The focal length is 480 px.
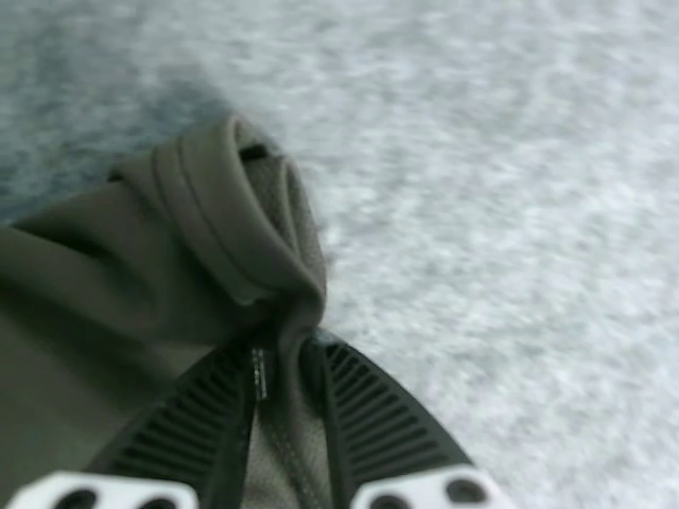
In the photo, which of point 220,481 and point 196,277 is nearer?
point 220,481

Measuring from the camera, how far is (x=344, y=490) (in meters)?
0.08

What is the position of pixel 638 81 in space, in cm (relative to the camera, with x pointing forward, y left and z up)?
(15.2, -9.7, 5.3)

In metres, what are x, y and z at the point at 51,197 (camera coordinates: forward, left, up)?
(0.153, 0.089, 0.016)

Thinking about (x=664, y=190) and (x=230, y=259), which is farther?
(x=664, y=190)

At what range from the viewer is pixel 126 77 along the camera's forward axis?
0.14m

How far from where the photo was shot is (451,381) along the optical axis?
0.17 m

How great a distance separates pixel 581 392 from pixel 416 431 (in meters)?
0.11

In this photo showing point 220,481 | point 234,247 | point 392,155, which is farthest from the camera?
point 392,155

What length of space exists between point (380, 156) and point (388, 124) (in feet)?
0.03

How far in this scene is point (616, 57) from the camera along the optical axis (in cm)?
15.1

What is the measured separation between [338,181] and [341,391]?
0.240ft

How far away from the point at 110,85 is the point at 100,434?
10.2cm

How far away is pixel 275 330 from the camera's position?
0.13 metres

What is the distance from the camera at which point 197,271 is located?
131 mm

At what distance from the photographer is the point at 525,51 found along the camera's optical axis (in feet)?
0.49

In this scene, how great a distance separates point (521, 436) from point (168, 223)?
0.14 m

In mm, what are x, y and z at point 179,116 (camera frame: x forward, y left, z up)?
(148, 47, 41)

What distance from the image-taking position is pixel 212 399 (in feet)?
0.32

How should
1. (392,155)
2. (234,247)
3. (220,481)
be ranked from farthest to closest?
(392,155), (234,247), (220,481)

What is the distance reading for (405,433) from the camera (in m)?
0.09

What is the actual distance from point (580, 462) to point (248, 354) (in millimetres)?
136
